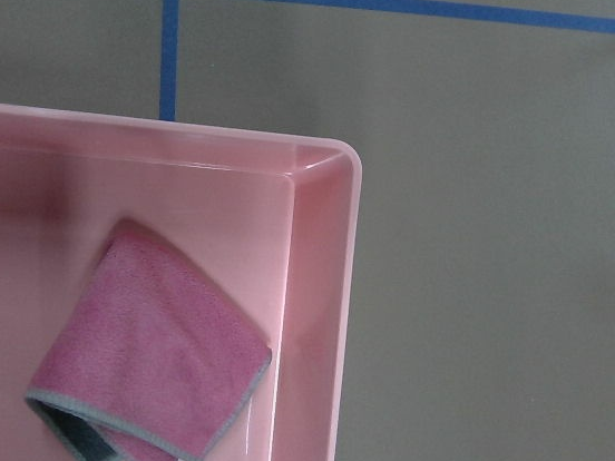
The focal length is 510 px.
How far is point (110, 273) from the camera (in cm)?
30.6
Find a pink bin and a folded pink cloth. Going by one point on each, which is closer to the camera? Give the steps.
Pink bin: at (320, 309), depth ≈ 28.3 cm
Folded pink cloth: at (150, 360), depth ≈ 31.7 cm
Compare the depths: 28.3 < 31.7
Closer to the camera: pink bin
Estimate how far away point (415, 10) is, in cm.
34.9
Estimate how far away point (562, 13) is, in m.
0.363
